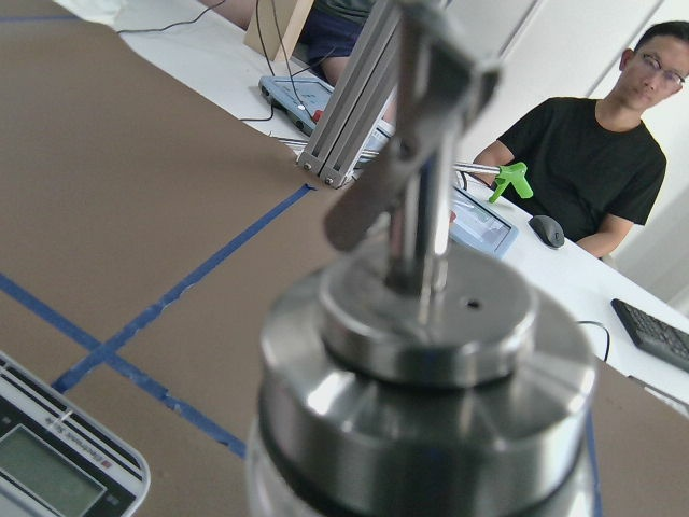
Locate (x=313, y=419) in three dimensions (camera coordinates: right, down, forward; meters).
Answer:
(-0.008, 0.039, 0.118)

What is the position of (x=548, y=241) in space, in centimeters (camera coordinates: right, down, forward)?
(47.7, -3.5, 117.2)

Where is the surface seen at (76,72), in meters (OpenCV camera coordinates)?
(-0.307, -0.210, 0.567)

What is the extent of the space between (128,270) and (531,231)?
39.68 inches

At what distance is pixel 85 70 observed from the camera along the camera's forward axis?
578 mm

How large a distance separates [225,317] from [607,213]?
1.56 m

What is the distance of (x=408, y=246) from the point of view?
0.443 feet

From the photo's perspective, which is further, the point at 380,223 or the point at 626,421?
the point at 626,421

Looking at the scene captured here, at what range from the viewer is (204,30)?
1.18 m

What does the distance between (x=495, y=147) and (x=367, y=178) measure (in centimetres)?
169.3

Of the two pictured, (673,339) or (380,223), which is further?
(673,339)

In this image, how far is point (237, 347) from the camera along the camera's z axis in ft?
1.24

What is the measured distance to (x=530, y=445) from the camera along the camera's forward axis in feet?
0.38

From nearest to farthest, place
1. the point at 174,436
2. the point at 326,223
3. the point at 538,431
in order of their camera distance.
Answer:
1. the point at 538,431
2. the point at 326,223
3. the point at 174,436

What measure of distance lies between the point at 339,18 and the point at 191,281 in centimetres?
128.0

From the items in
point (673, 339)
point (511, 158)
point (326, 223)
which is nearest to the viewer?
point (326, 223)

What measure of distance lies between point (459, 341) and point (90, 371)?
270 millimetres

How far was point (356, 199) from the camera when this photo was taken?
13.5 centimetres

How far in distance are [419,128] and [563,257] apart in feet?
3.76

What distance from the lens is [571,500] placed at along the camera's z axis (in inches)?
5.04

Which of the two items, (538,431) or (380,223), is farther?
(380,223)

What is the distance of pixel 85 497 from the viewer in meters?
0.24

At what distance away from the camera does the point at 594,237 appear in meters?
1.63
